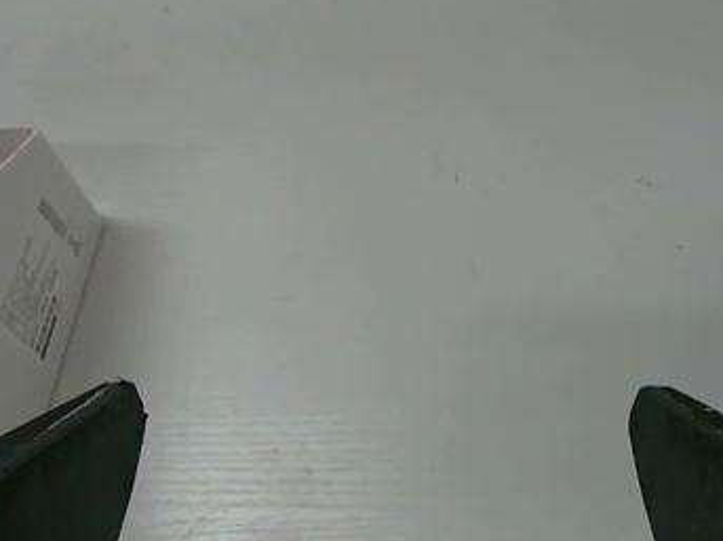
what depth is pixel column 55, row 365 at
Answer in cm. 38.2 cm
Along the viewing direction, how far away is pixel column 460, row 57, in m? 0.444 m
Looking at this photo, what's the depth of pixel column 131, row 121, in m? 0.461 m
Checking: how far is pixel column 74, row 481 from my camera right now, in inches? 4.8 in
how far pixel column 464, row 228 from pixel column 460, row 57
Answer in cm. 10.8 cm
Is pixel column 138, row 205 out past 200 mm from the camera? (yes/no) yes
